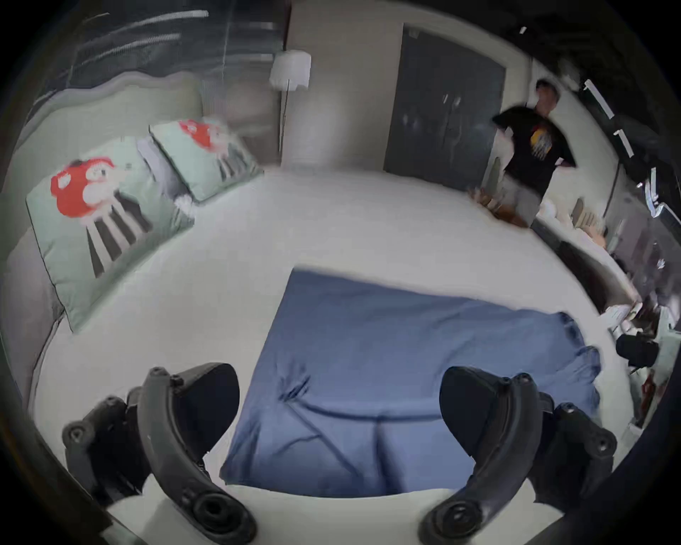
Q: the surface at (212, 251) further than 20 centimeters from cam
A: Yes.
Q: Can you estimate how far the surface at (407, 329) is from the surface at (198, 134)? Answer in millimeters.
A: Around 920 millimeters.
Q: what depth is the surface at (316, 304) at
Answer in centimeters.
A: It's 29.0 centimeters away.
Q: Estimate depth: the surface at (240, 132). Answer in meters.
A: Roughly 1.370 meters from the viewpoint.
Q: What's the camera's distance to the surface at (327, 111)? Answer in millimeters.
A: It's about 1928 millimeters away.
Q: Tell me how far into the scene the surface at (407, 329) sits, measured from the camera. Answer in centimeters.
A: Around 26.9 centimeters.
